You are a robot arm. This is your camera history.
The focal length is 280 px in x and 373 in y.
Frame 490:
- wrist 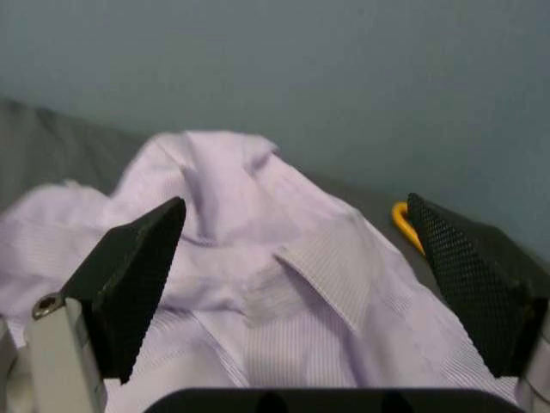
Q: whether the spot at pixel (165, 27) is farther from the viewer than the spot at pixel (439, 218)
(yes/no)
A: Yes
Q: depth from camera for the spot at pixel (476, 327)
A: Approximately 84 mm
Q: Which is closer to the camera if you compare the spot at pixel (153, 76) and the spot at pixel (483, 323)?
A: The spot at pixel (483, 323)
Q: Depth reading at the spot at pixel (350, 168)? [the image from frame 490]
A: Approximately 507 mm
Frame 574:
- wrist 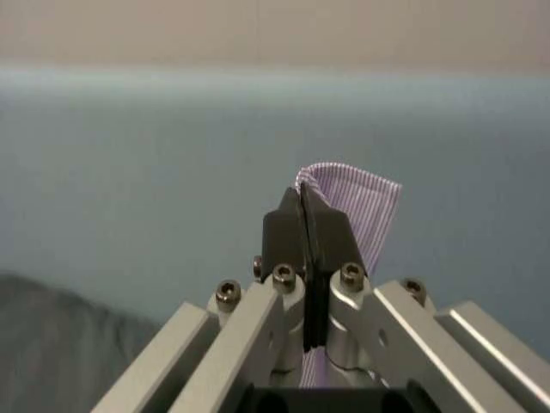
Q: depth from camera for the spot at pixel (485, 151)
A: Approximately 359 mm
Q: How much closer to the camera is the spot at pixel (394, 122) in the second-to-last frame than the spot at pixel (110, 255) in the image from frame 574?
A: 161 mm
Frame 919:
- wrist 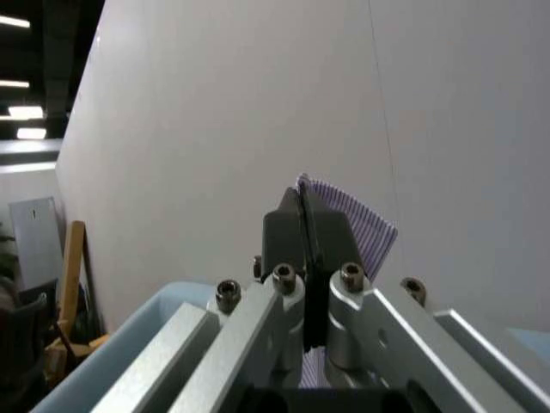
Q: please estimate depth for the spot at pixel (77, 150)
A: Approximately 2962 mm
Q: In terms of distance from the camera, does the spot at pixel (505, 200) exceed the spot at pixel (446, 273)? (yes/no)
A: No
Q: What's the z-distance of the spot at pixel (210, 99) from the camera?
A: Approximately 1040 mm
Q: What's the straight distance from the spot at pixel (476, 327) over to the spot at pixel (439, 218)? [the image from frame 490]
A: Approximately 29 mm
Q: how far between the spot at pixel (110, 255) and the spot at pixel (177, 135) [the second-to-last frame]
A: Approximately 296 mm
